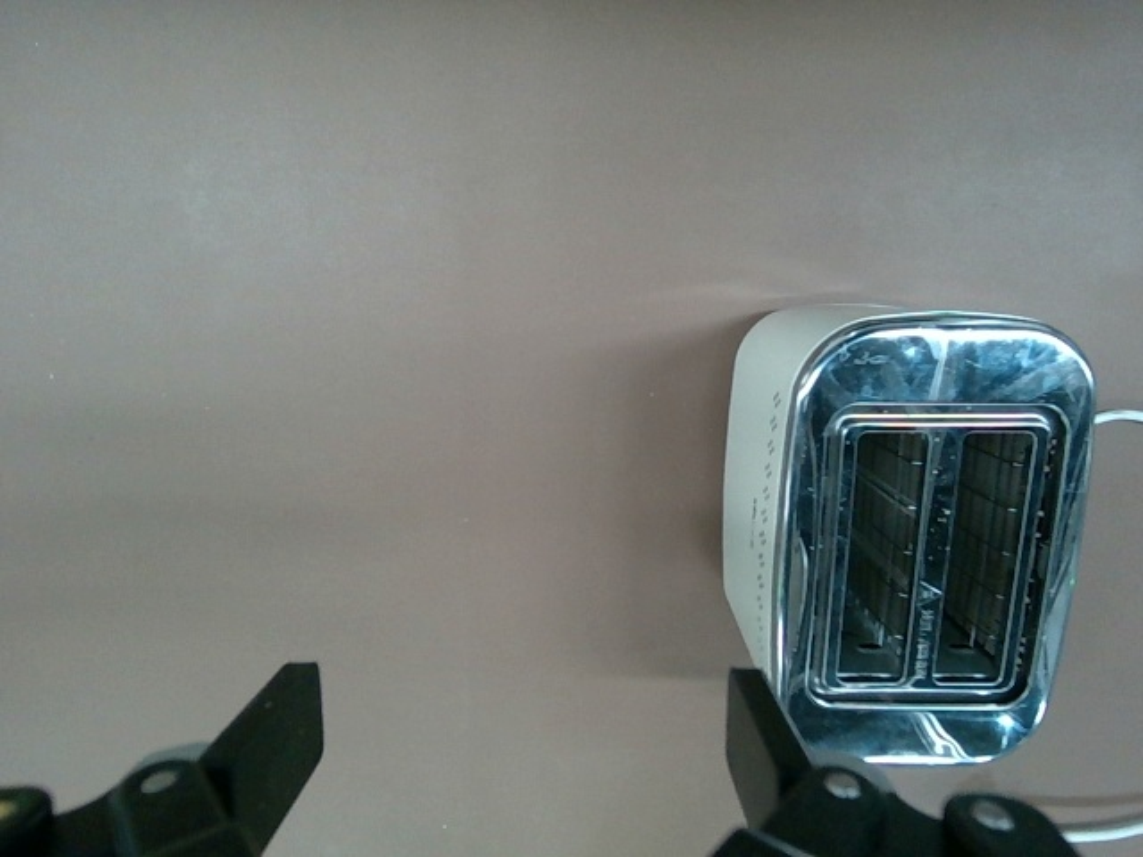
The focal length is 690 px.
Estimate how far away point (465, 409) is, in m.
0.526
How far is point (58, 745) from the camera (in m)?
0.597
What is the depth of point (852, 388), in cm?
33.7
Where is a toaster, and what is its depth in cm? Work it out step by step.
Location: (911, 447)
Opposite edges: (884, 762), (919, 313)
Span in pixels = √((919 − 884)² + (762 − 313)²) = 450 px
True span ≈ 24.2 cm
Distance = focal length × true span / span in pixels = 690 × 24.2 / 450 = 37.1 cm
